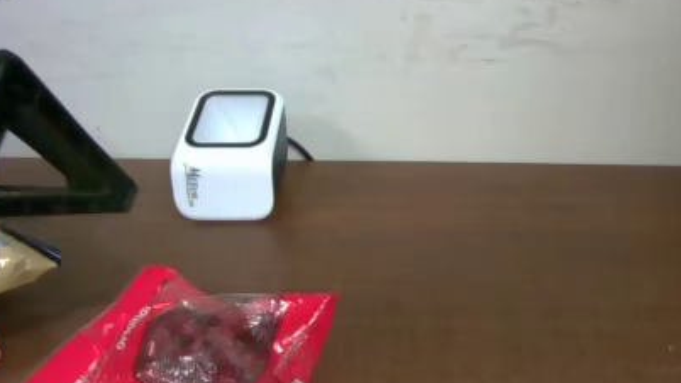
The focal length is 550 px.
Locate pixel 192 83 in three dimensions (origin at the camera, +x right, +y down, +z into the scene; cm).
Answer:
(-15.6, -11.4, 61.9)

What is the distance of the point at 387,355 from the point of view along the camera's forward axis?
34.6 centimetres

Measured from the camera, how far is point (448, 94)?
0.585m

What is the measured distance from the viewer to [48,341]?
1.251 ft

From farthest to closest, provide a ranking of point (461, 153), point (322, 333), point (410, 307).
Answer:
point (461, 153), point (410, 307), point (322, 333)

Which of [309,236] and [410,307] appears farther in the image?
[309,236]

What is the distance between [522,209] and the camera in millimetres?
513

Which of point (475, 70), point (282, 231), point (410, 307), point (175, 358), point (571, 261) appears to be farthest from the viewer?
point (475, 70)

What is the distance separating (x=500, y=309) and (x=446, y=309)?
39mm

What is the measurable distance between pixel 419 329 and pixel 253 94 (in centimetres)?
30.8

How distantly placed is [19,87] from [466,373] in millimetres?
267

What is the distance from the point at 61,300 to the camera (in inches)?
16.64

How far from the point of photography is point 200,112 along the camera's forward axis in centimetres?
55.2

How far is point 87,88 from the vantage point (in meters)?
0.639

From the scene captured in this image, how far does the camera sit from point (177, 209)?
1.799 feet

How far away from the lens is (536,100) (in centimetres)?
57.4

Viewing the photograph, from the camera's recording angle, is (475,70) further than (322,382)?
Yes

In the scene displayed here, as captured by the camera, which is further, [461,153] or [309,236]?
[461,153]

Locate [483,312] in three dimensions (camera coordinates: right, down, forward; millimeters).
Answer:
(102, 86, 376)

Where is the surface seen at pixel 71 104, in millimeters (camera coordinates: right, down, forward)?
(-293, -95, 651)

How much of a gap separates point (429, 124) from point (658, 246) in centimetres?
26.7

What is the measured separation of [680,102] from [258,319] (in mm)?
502

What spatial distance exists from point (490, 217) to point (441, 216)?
4.6 centimetres
